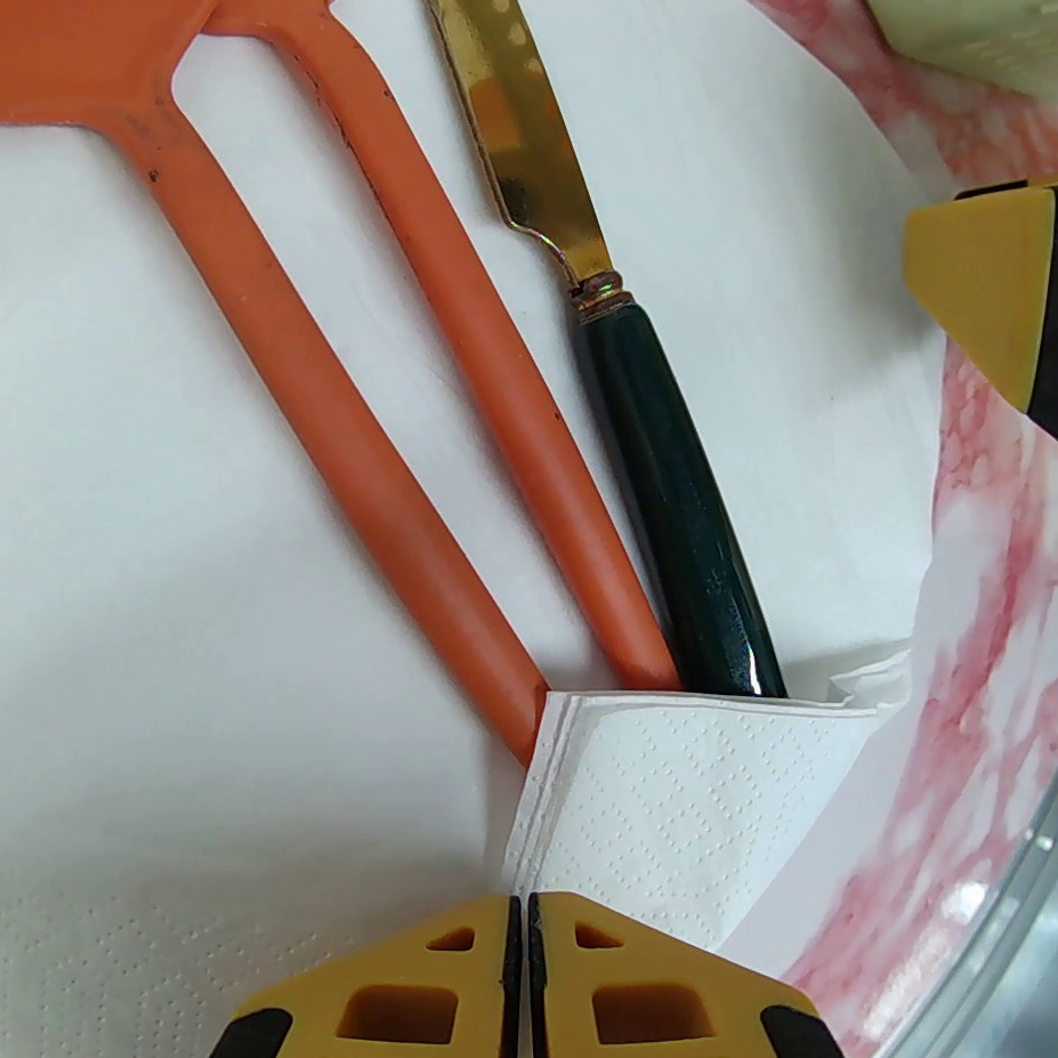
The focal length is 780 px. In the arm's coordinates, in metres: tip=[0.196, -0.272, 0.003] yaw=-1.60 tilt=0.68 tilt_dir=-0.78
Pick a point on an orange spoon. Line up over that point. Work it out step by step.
Orange spoon: pixel (82, 40)
Where the gripper would land: (483, 897)
Error right in the image: about -0.055 m
Error up in the image: about 0.097 m
Image right, in the arm's axes = (cos(yaw), sin(yaw)) = (cos(-1.60), sin(-1.60)) = (-0.029, -1.000)
Image up, in the arm's axes = (-sin(yaw), cos(yaw)) = (1.000, -0.029)
Move = error right * image right + error up * image up = -0.055 * (-0.029, -1.000) + 0.097 * (1.000, -0.029) = (0.099, 0.052) m
New position = tip + move = (0.196, -0.272) + (0.099, 0.052) = (0.295, -0.220) m
Length of the move = sqrt(0.099^2 + 0.052^2) = 0.112 m
Lined up to begin with (within 0.02 m)? 0.112 >= 0.02, so no
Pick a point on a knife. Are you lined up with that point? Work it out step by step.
Knife: pixel (721, 648)
Where the gripper would land: (483, 897)
Error right in the image: about 0.031 m
Error up in the image: about 0.031 m
Image right, in the arm's axes = (cos(yaw), sin(yaw)) = (cos(-1.60), sin(-1.60)) = (-0.029, -1.000)
Image up, in the arm's axes = (-sin(yaw), cos(yaw)) = (1.000, -0.029)
Move = error right * image right + error up * image up = 0.031 * (-0.029, -1.000) + 0.031 * (1.000, -0.029) = (0.030, -0.032) m
New position = tip + move = (0.196, -0.272) + (0.030, -0.032) = (0.226, -0.304) m
Length of the move = sqrt(0.030^2 + (-0.032)^2) = 0.044 m
Lined up (within 0.02 m)? 0.044 >= 0.02, so no
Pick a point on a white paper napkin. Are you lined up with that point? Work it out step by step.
White paper napkin: pixel (144, 754)
Where the gripper would land: (483, 897)
Error right in the image: about -0.041 m
Error up in the image: about 0.024 m
Image right, in the arm's axes = (cos(yaw), sin(yaw)) = (cos(-1.60), sin(-1.60)) = (-0.029, -1.000)
Image up, in the arm's axes = (-sin(yaw), cos(yaw)) = (1.000, -0.029)
Move = error right * image right + error up * image up = -0.041 * (-0.029, -1.000) + 0.024 * (1.000, -0.029) = (0.025, 0.040) m
New position = tip + move = (0.196, -0.272) + (0.025, 0.040) = (0.221, -0.232) m
Length of the move = sqrt(0.025^2 + 0.040^2) = 0.047 m
Lined up (within 0.02 m)? 0.047 >= 0.02, so no
